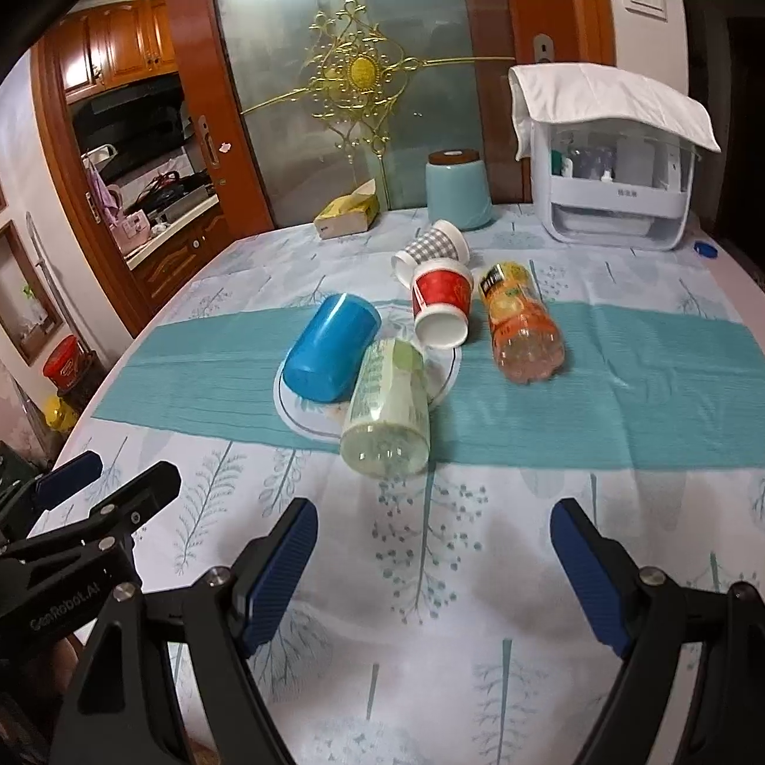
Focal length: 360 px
Which way along the image's horizontal axis does the blue plastic cup at (322, 362) need to go to meet the red paper cup at (443, 282)? Reply with left or right.
right
Determine if the orange juice bottle sits right or left of the blue plastic cup at (322, 362) in the picture.
right
Is the width of the red paper cup at (443, 282) smaller than 30 mm? Write 1 for yes and 0 for no.
0
